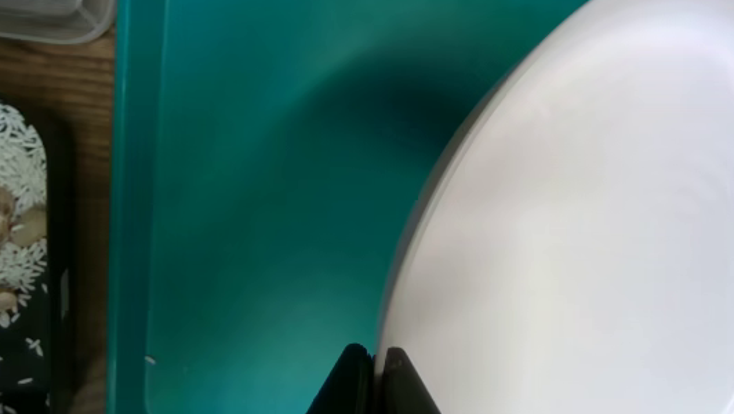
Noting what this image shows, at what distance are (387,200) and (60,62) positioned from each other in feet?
0.56

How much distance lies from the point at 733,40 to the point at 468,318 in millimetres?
98

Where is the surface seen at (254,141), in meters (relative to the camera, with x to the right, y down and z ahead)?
(-0.057, -0.033, 0.229)

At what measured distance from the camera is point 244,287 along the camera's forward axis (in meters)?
0.25

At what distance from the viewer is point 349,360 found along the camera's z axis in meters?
0.08

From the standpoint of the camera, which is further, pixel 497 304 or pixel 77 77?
pixel 77 77

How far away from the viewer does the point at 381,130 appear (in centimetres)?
23.9

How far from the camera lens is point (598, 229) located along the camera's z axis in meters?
0.12

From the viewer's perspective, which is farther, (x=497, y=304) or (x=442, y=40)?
(x=442, y=40)

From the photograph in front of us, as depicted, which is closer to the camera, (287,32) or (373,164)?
(287,32)

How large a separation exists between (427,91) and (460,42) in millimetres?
31

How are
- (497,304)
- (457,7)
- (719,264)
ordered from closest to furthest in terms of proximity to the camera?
(497,304), (719,264), (457,7)

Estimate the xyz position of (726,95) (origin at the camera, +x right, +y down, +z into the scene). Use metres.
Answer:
(0.097, -0.030, 0.118)

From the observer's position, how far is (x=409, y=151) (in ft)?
0.80

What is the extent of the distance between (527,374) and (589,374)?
0.080 ft

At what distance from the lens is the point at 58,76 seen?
208 mm

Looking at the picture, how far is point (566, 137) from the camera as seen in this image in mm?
104

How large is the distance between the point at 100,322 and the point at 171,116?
0.12m

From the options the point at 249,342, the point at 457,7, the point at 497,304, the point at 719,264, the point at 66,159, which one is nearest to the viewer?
the point at 497,304

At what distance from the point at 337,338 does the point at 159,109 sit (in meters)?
0.16

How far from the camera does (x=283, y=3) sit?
21.5cm

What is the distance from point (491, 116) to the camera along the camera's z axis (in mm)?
87

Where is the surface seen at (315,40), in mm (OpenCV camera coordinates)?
(-25, -82, 221)
